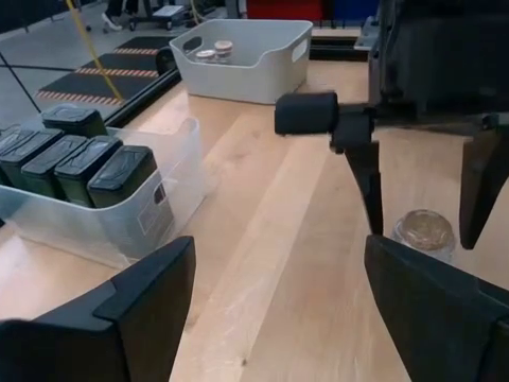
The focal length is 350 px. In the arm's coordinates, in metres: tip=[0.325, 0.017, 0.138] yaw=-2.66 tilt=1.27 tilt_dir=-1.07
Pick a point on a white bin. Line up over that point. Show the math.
White bin: pixel (264, 73)
Going straight down, the gripper lands: below the picture
Gap right in the picture: about 0.011 m
Gap up in the picture: about 0.386 m
Picture right, in the arm's axes = (cos(yaw), sin(yaw)) = (cos(-2.66), sin(-2.66)) = (-0.886, -0.463)
Picture up, in the arm's axes = (-sin(yaw), cos(yaw)) = (0.463, -0.886)
Move = gap right * picture right + gap up * picture up = 0.011 * (-0.886, -0.463) + 0.386 * (0.463, -0.886) = (0.169, -0.347) m
Target = tip + move = (0.325, 0.017) + (0.169, -0.347) = (0.494, -0.330) m
Length of the move = sqrt(0.169^2 + (-0.347)^2) = 0.386 m
Lined up already (within 0.02 m)? 0.386 >= 0.02, so no
